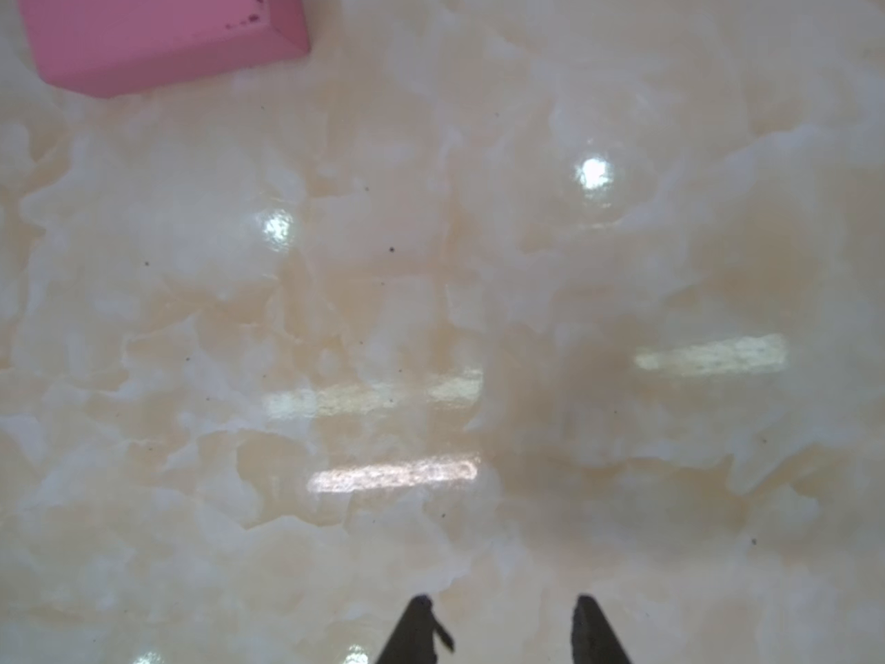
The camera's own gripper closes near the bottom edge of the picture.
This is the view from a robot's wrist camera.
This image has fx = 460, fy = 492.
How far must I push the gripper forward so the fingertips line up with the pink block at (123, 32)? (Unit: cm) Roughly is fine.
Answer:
6 centimetres.
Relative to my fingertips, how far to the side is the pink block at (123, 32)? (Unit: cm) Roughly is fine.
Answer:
Left: 9 centimetres.
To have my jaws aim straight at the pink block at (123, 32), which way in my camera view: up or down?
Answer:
Up.
